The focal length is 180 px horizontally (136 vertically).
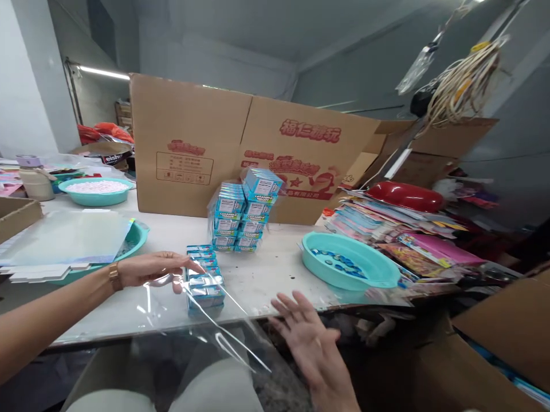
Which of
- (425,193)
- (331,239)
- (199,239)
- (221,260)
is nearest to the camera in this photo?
(221,260)

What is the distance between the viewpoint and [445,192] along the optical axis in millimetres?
2631

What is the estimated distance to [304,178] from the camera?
3.014ft

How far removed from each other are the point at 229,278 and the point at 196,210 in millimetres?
459

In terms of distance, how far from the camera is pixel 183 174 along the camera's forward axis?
0.722 m

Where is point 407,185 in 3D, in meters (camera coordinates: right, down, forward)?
(0.551, -0.117, 0.950)

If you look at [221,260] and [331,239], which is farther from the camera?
[331,239]

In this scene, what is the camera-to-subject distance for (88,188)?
2.438ft

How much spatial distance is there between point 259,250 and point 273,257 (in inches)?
2.40

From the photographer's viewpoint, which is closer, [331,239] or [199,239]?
[199,239]

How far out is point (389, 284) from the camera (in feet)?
1.990

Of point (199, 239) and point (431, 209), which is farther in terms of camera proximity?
point (431, 209)

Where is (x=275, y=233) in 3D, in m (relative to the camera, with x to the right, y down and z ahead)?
(-0.004, 0.183, 0.946)

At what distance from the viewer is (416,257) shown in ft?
2.725

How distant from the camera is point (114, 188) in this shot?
0.807 metres

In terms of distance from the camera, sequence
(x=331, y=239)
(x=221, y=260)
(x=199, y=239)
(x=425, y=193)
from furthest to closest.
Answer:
(x=425, y=193), (x=331, y=239), (x=199, y=239), (x=221, y=260)

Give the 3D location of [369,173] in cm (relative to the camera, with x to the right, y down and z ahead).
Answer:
(59.5, -28.6, 138.5)

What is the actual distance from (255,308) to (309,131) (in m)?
0.837

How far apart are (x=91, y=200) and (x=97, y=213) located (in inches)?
12.73

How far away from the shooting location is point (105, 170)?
1.254 meters

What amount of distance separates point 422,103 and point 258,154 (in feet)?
2.603

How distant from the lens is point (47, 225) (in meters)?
0.376

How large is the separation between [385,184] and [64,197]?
1.608 meters
